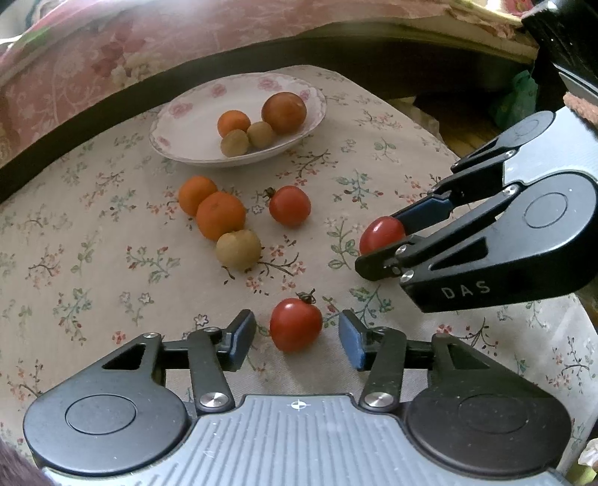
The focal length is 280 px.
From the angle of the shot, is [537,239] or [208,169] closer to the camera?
[537,239]

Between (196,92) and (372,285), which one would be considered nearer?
(372,285)

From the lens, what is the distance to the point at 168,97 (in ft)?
1.048

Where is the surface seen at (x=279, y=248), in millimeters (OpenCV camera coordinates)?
(-14, -3, 199)

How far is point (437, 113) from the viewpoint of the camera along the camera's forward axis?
30.45 inches

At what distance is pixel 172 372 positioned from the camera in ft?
0.485

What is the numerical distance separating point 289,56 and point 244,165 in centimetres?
25.9

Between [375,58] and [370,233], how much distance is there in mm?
456

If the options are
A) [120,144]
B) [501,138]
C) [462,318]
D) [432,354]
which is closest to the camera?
[432,354]

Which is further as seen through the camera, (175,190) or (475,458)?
(175,190)

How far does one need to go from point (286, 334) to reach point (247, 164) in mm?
168

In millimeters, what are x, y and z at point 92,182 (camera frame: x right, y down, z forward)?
(-235, -80, 248)

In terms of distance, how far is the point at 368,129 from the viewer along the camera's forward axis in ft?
0.912

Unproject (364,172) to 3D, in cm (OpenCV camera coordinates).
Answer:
(5.9, -7.2, 23.9)

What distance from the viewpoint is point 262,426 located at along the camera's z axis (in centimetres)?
5.3

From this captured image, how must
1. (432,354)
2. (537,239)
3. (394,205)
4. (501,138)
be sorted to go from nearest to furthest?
(537,239) < (432,354) < (501,138) < (394,205)

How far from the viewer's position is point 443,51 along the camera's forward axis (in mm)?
482

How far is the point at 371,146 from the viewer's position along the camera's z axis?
262 millimetres

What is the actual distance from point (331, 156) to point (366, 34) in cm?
34.7

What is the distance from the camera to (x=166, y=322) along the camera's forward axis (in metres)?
0.167

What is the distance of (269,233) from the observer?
20.6 cm

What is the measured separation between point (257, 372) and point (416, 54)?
65.9cm

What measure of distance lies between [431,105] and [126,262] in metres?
0.932
